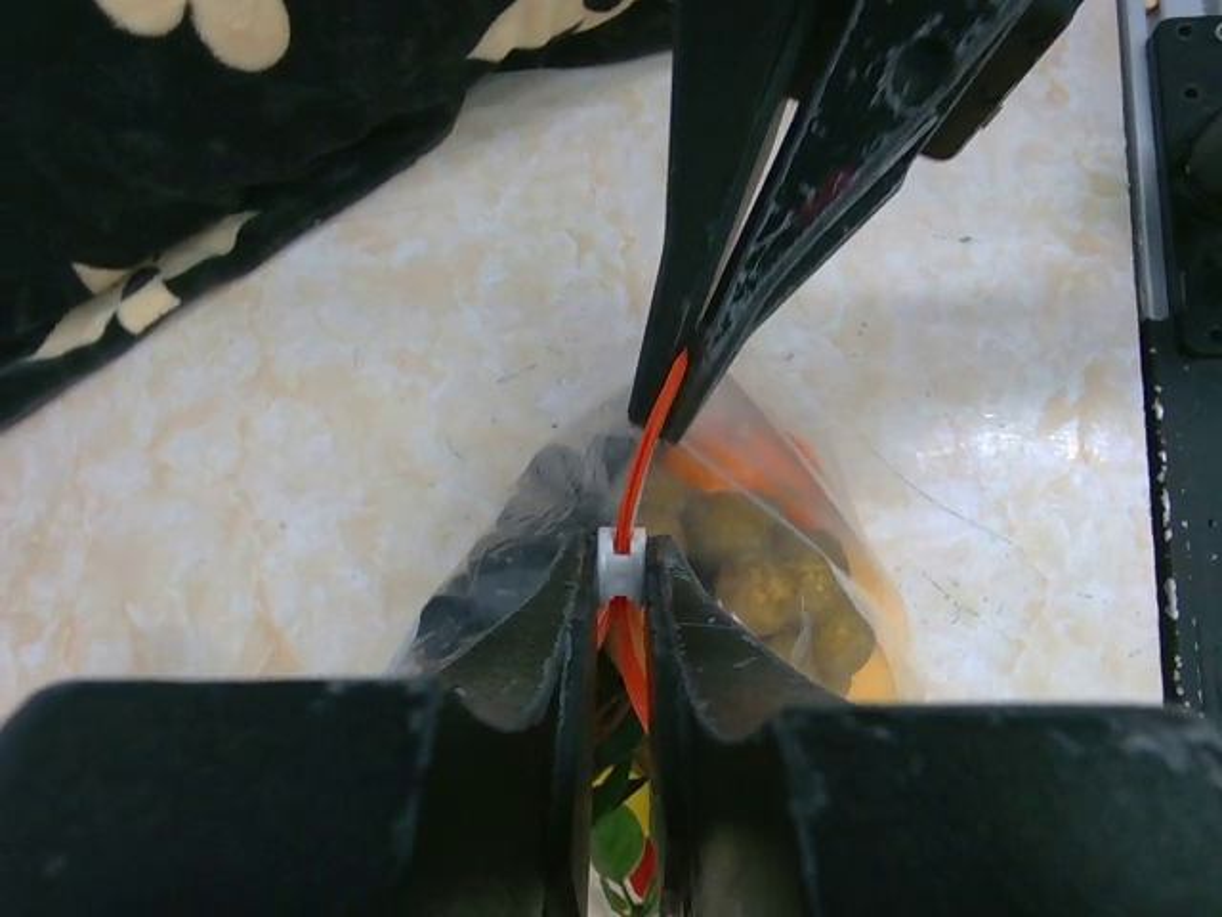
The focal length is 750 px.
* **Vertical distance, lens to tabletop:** 15.4 inches
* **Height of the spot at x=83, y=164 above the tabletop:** 4.1 inches
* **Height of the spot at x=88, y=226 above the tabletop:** 2.8 inches
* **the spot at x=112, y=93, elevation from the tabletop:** 5.0 inches
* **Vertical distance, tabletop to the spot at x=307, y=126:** 2.7 inches
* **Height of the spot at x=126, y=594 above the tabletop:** 0.0 inches
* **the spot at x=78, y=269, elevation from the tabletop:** 2.0 inches
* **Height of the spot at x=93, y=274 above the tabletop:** 1.7 inches
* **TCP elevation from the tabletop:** 9.6 inches
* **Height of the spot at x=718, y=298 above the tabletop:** 10.5 inches
